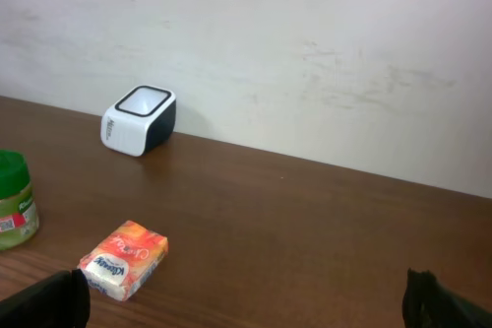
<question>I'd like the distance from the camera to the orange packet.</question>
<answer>Approx. 29.2 cm.</answer>
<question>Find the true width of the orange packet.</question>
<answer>Approx. 7.5 cm.</answer>
